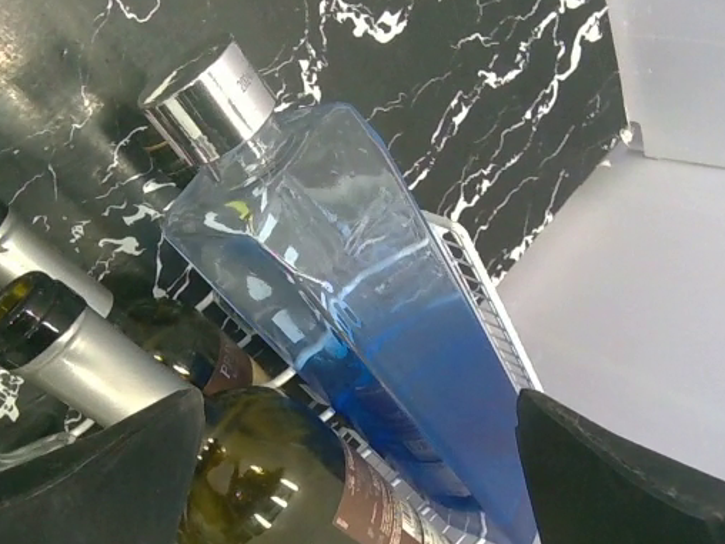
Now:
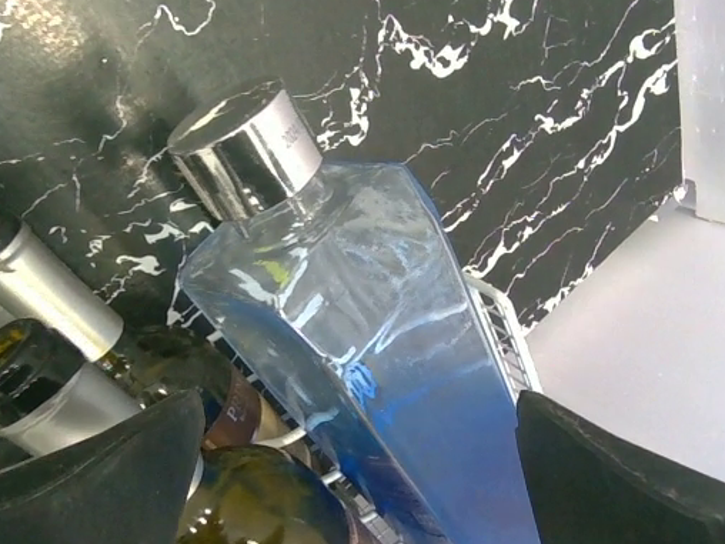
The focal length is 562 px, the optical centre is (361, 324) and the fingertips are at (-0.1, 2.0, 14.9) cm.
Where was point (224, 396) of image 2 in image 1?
[216, 357]
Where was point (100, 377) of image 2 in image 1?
[102, 321]
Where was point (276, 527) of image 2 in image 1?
[276, 453]
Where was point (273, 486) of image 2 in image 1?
[271, 418]
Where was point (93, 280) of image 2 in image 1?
[80, 262]
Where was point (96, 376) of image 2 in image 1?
[98, 320]
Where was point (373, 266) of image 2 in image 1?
[336, 200]
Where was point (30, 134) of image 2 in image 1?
[4, 129]
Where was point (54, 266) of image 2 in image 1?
[43, 247]
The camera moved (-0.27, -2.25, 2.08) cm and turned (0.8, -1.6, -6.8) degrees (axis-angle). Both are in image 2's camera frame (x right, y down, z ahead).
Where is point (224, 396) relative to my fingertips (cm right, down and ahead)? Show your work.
Match in image 1: (216, 357)
Lens distortion: small
With the camera's turn undone = (216, 357) rotated by (-0.8, 1.6, 6.8) degrees = (229, 348)
Disparity in y = 348 − 396 = -48 px
Pixels from centre = 348 − 324 = 24 px
Depth = (focal length × move down − pixels from centre × move ahead) / disparity = (562 × (-2.25) − 24 × 2.08) / (-48) = (-1264.5 − 49.92) / (-48) = -1314.42 / (-48) = 27.4 cm
Right of the camera = (x − centre x) × depth / focal length = (224 − 361) × 27.4 / 562 = -6.7 cm
Down from the camera = (y − centre y) × depth / focal length = (396 − 324) × 27.4 / 562 = 3.5 cm
Offset = (right, down, depth) − fingertips = (-6.7, 3.5, 27.4) − (-0.1, 2.0, 14.9) = (-6.6, 1.5, 12.5) cm
If I closed now, would that point be between the fingertips? no
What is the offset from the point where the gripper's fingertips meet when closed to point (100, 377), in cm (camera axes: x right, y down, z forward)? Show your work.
Match in image 1: (102, 321)
Lens distortion: small
With the camera's turn undone = (102, 321) rotated by (-0.8, 1.6, 6.8) degrees = (123, 299)
Disparity in y = 299 − 377 = -78 px
Pixels from centre = 299 − 324 = -25 px
Depth = (focal length × move down − pixels from centre × move ahead) / disparity = (562 × (-2.25) − (-25) × 2.08) / (-78) = (-1264.5 − (-52)) / (-78) = -1212.5 / (-78) = 15.5 cm
Right of the camera = (x − centre x) × depth / focal length = (100 − 361) × 15.5 / 562 = -7.2 cm
Down from the camera = (y − centre y) × depth / focal length = (377 − 324) × 15.5 / 562 = 1.5 cm
Offset = (right, down, depth) − fingertips = (-7.2, 1.5, 15.5) − (-0.1, 2.0, 14.9) = (-7.1, -0.5, 0.6) cm
If I closed now, would that point be between the fingertips? no
